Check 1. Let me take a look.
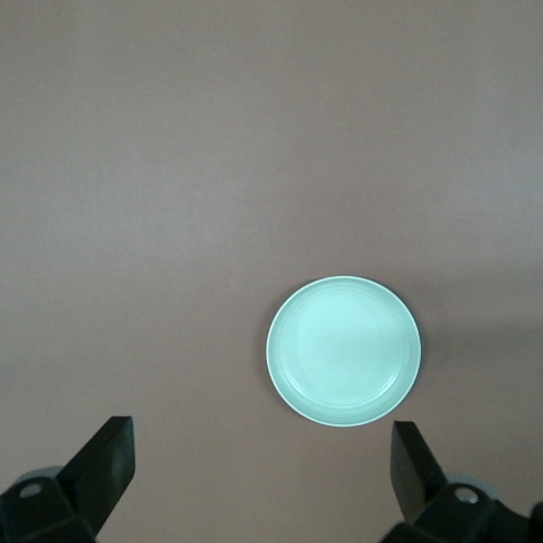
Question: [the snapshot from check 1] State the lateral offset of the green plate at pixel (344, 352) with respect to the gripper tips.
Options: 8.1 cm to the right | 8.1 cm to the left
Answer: 8.1 cm to the right

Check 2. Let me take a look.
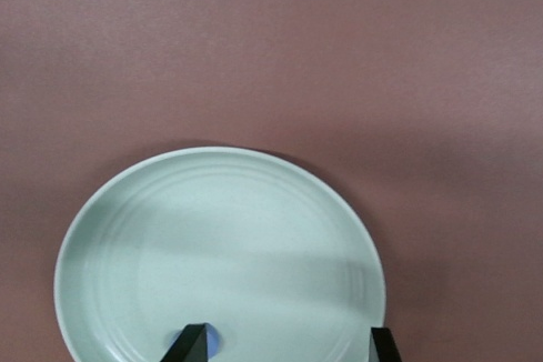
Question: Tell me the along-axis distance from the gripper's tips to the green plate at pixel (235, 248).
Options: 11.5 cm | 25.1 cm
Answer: 11.5 cm

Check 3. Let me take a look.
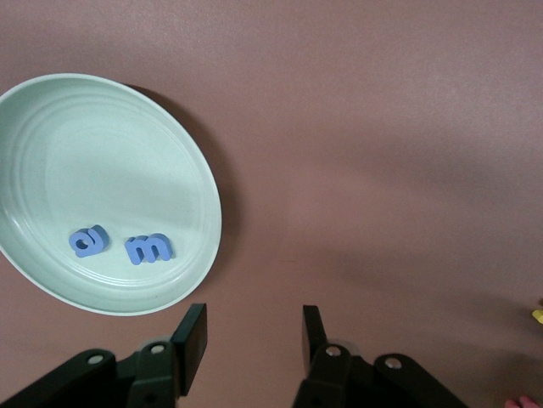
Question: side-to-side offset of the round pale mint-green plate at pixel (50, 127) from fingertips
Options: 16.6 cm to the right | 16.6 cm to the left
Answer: 16.6 cm to the left

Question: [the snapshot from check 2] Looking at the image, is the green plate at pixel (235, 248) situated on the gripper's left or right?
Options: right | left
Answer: left

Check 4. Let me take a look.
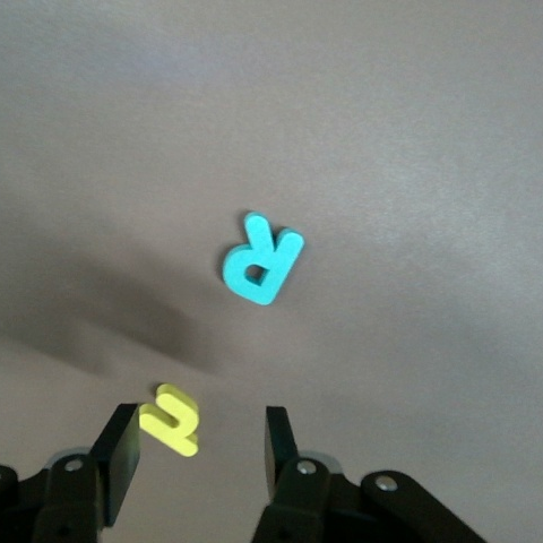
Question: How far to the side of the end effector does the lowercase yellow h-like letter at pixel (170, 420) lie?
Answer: 1.7 cm to the left

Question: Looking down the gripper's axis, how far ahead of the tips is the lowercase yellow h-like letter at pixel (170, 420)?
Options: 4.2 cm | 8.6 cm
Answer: 4.2 cm

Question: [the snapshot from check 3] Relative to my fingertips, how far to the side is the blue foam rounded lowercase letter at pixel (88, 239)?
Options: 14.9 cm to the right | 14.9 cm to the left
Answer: 14.9 cm to the left

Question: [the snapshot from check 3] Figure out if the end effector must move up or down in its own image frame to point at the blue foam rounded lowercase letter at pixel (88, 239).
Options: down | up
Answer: up

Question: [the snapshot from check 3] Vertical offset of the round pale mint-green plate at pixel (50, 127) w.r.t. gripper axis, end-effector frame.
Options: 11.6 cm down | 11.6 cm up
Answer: 11.6 cm up

